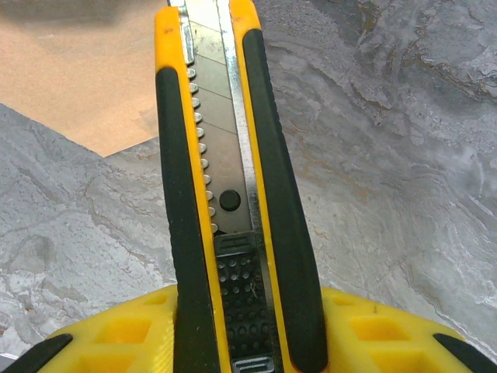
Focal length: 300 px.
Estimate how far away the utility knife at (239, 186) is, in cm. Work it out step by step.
Actual size: about 3.3 cm
Edge pixels: (164, 191), (295, 183)
Size in the image = sqrt((295 - 164)^2 + (191 - 183)^2) = 131 px
Depth = focal length * actual size / size in the image = 300 * 3.3 / 131 = 7.6 cm
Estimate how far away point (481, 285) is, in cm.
24.0
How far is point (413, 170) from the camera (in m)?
0.26
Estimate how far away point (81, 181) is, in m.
0.24
